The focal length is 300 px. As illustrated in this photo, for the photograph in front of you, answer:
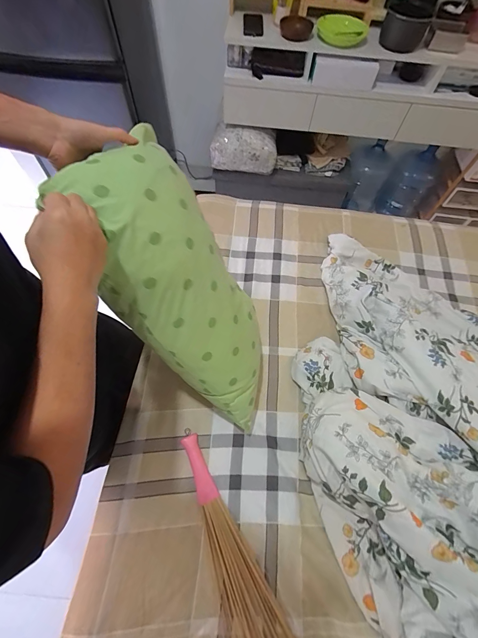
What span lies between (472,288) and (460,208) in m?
0.896

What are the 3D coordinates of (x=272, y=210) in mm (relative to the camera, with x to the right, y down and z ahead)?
(132, -421, 1146)

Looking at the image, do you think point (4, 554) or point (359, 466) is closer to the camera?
point (4, 554)

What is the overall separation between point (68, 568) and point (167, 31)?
2.180 meters

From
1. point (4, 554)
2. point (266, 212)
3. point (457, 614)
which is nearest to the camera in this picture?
point (4, 554)

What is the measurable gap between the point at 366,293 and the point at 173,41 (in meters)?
1.426

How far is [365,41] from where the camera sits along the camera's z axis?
1.125 metres

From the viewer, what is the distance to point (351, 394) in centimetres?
72.6

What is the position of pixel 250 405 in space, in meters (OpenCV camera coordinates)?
(0.029, 0.213, 0.728)

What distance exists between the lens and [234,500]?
70.6cm

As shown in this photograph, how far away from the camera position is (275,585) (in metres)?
0.636

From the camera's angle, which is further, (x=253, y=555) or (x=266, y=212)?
(x=266, y=212)

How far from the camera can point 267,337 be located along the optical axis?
0.907 meters

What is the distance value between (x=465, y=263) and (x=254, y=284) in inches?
29.65

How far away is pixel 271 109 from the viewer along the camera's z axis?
131.6 cm

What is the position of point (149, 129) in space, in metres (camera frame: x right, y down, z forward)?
(-0.197, -0.415, 0.650)

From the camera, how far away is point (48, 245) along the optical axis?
348 millimetres

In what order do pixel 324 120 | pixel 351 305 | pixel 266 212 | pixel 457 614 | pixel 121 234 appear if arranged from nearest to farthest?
1. pixel 121 234
2. pixel 457 614
3. pixel 351 305
4. pixel 266 212
5. pixel 324 120

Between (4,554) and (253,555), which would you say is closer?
(4,554)

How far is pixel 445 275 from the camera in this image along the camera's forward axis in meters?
1.034

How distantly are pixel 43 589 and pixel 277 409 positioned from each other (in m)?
1.021

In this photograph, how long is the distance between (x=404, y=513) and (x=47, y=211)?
2.491 ft

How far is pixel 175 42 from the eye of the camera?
4.344 feet
